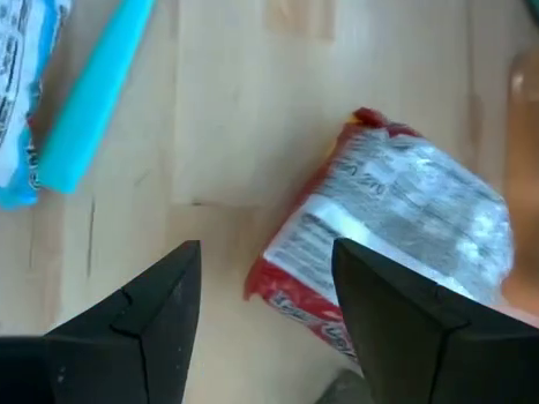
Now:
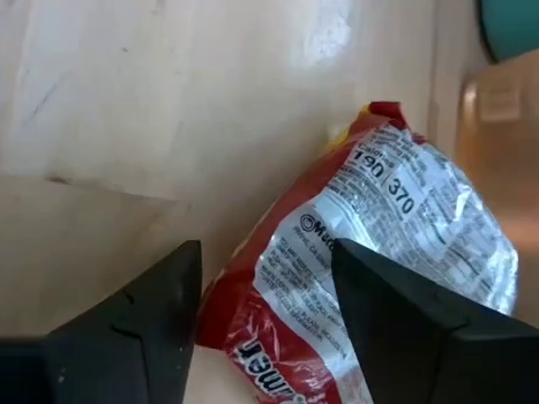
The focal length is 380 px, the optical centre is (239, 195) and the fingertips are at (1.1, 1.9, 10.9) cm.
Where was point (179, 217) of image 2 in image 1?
[262, 218]
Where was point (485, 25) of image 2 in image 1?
[535, 7]
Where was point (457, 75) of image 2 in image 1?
[505, 61]
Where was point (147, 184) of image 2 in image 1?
[242, 200]
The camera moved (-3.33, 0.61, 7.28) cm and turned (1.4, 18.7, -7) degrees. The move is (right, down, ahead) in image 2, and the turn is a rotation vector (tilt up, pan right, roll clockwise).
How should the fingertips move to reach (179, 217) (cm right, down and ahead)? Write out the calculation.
Same point in image 1: (262, 218)
Lens distortion: small
Corrected for the turn = (262, 218) rotated by (-1.4, -18.7, 7) degrees = (132, 223)
Shift in x = 132 - 179 = -47 px
Pixels from centre = 132 - 239 = -107 px
Depth = (focal length · move right - pixels from centre · move ahead) / shift = (380 · (-3.33) - (-107) · 7.28) / (-47) = (-1265.4 - (-778.96)) / (-47) = -486.44 / (-47) = 10.3 cm
Right of the camera = (x - centre x) · depth / focal length = (179 - 239) · 10.3 / 380 = -1.6 cm
Down from the camera = (y - centre y) · depth / focal length = (217 - 195) · 10.3 / 380 = 0.6 cm
Offset = (right, down, depth) - fingertips = (-1.6, 0.6, 10.3) - (1.1, 1.9, 10.9) = (-2.7, -1.3, -0.6) cm
Between the fingers? maybe
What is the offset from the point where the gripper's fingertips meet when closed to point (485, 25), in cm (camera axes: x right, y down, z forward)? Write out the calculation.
Same point in image 1: (535, 7)
Lens distortion: small
Corrected for the turn = (535, 7) rotated by (-1.4, -18.7, 7) degrees = (385, 73)
Shift in x = 385 - 485 = -100 px
Pixels from centre = 385 - 239 = 146 px
Depth = (focal length · move right - pixels from centre · move ahead) / shift = (380 · (-3.33) - 146 · 7.28) / (-100) = (-1265.4 - 1062.88) / (-100) = -2328.28 / (-100) = 23.3 cm
Right of the camera ≈ 15.3 cm
Down from the camera ≈ -10.6 cm
Offset = (right, down, depth) - fingertips = (15.3, -10.6, 23.3) - (1.1, 1.9, 10.9) = (14.2, -12.5, 12.4) cm
Between the fingers? no
